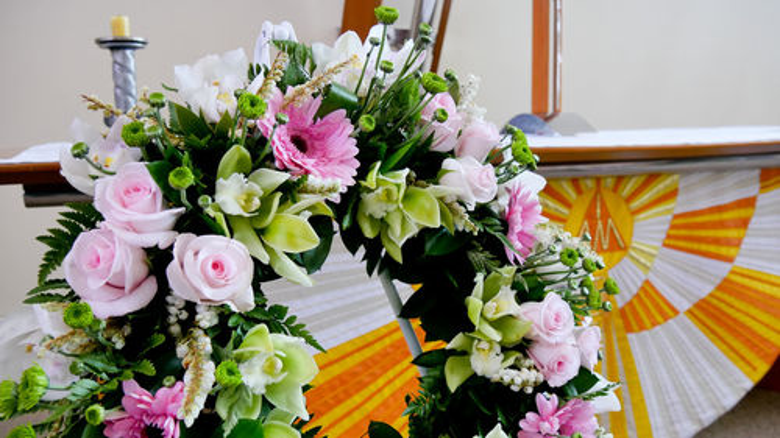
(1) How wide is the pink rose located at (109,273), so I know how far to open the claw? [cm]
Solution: 7.5
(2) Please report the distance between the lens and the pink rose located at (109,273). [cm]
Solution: 86.3
